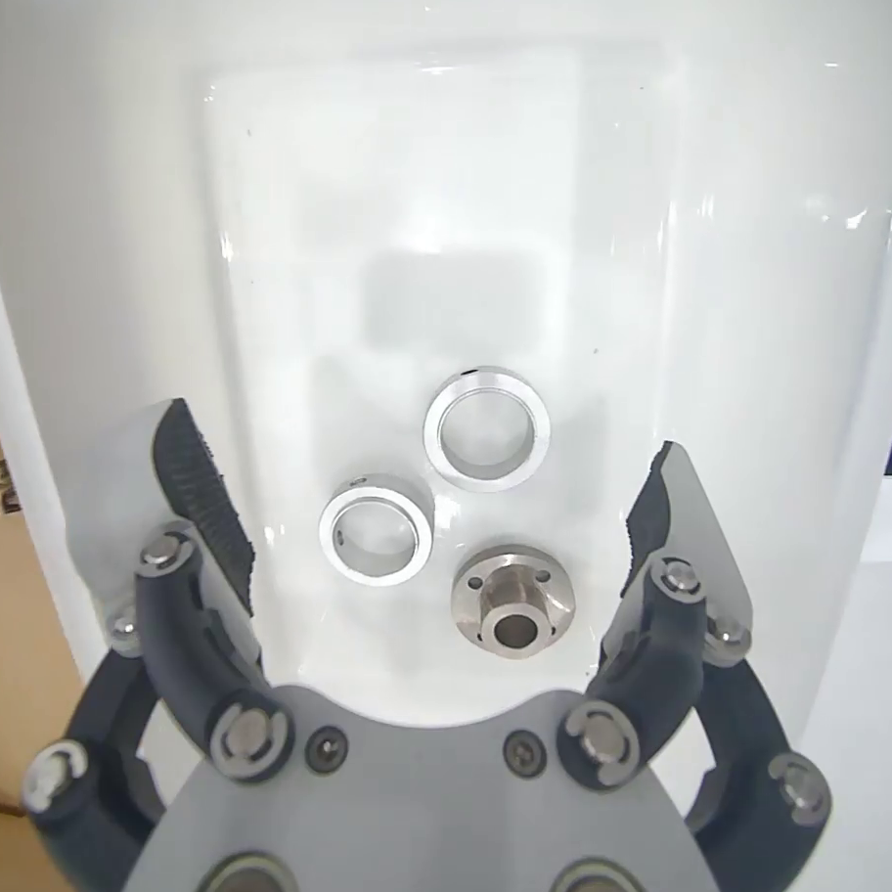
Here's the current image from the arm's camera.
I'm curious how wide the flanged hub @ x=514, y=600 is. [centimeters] 5.6cm
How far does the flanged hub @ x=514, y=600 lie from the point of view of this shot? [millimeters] 197mm
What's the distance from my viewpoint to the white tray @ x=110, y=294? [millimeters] 182mm
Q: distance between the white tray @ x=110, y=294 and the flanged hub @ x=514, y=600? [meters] 0.207m
